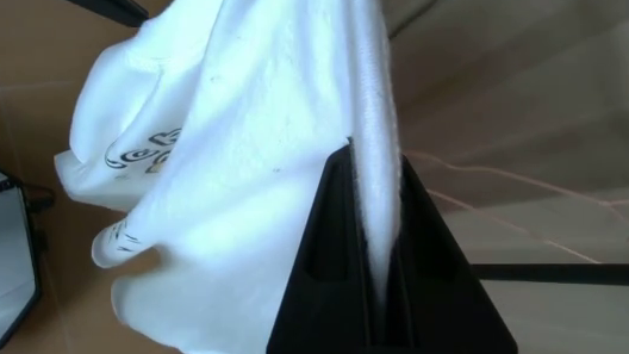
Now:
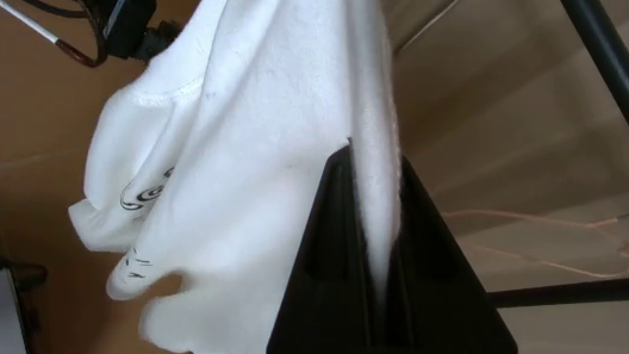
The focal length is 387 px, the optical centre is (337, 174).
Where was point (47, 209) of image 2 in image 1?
[57, 132]
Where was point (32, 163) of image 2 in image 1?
[47, 88]
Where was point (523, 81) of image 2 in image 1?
[558, 49]
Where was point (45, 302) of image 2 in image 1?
[54, 225]
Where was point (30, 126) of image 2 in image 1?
[46, 50]
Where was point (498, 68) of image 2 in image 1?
[534, 32]
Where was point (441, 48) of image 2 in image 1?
[475, 5]
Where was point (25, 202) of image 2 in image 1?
[38, 125]
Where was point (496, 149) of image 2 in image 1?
[518, 120]
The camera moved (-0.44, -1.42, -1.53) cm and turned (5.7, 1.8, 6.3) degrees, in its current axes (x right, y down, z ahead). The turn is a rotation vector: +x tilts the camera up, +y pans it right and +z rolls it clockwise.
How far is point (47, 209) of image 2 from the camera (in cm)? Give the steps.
Same point in image 1: (57, 132)
Lens distortion: small
Without the rotation = (57, 132) rotated by (-5.7, -1.8, -6.3) degrees = (38, 202)
Parallax in x = 38 - 47 = -9 px, too small to triangulate
Depth by eye ≈ 104.0 cm
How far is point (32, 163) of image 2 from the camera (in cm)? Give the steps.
Same point in image 1: (47, 88)
Lens distortion: small
Without the rotation = (47, 88) rotated by (-5.7, -1.8, -6.3) degrees = (26, 159)
Parallax in x = 26 - 32 = -6 px, too small to triangulate
Depth by eye ≈ 105.4 cm
